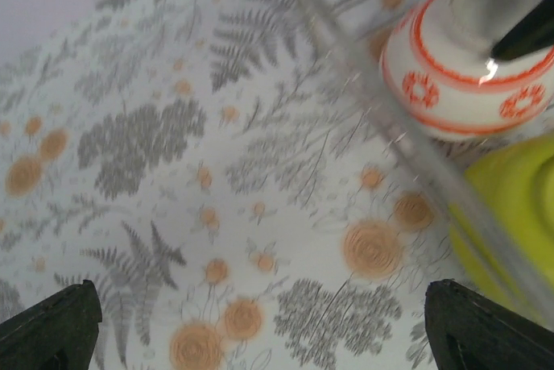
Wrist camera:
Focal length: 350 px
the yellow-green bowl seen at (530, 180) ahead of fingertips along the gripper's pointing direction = 8.7 cm
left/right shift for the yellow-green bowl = right by 13.6 cm
